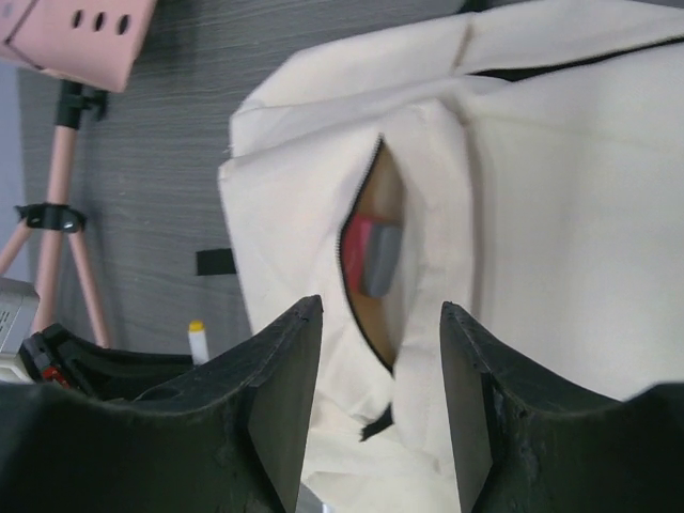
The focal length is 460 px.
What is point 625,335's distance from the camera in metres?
0.195

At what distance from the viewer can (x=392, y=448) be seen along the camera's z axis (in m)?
0.301

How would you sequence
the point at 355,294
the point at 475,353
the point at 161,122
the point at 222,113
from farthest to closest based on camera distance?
1. the point at 161,122
2. the point at 222,113
3. the point at 355,294
4. the point at 475,353

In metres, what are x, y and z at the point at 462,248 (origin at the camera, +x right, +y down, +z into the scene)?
(0.063, -0.004, 0.235)

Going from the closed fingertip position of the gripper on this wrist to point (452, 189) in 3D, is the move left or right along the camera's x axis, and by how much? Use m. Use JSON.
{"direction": "right", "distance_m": 0.045}

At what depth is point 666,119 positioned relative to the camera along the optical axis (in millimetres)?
171

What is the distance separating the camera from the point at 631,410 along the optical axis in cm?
3.7

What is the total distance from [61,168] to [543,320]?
56.1cm

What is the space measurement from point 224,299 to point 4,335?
0.654ft

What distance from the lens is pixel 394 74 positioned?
29.1 centimetres

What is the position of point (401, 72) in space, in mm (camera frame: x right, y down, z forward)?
(38, -115, 287)

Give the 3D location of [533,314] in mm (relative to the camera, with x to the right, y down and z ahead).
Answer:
(96, 29, 223)

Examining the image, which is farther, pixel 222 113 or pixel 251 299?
pixel 222 113

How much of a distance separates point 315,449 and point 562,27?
340mm

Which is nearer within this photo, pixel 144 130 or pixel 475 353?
pixel 475 353

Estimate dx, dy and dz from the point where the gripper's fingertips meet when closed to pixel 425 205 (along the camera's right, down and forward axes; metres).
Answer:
(0.033, -0.044, 0.094)

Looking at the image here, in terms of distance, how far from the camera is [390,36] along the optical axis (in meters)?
0.298

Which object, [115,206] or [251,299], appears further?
[115,206]

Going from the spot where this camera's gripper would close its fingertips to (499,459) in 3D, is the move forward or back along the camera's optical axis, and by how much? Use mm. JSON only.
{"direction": "back", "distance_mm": 80}

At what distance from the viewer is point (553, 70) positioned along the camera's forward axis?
208 mm

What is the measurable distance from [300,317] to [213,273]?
1.242 feet

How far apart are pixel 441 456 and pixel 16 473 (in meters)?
0.259

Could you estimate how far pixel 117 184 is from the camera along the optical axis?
0.571m

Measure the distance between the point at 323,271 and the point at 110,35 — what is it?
344 mm

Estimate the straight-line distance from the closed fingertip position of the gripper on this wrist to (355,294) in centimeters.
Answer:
10.5

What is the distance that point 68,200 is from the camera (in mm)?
577

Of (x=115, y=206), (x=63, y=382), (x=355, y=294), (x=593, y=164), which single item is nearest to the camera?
(x=593, y=164)
